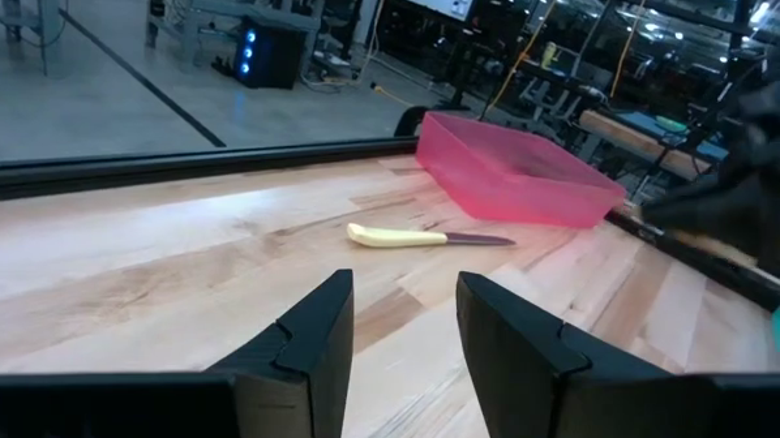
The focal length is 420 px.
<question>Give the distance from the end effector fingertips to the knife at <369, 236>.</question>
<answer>about 10.5 inches</answer>
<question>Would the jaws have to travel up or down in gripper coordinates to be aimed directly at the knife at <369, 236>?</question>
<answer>down</answer>
